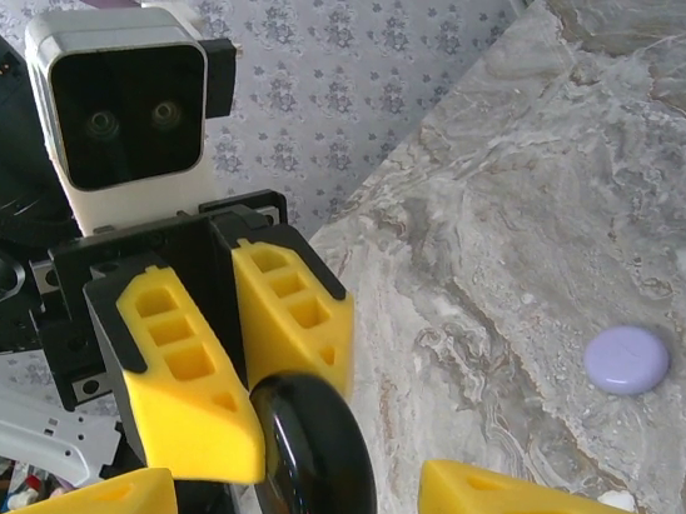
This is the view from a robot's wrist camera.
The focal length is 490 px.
Query: Left or right: which way must the jaws travel to line up with the small lilac disc seen at (627,359)?
Result: Right.
Query: how far ahead along the gripper direction is the small lilac disc seen at (627,359)
Result: 0.207 m.
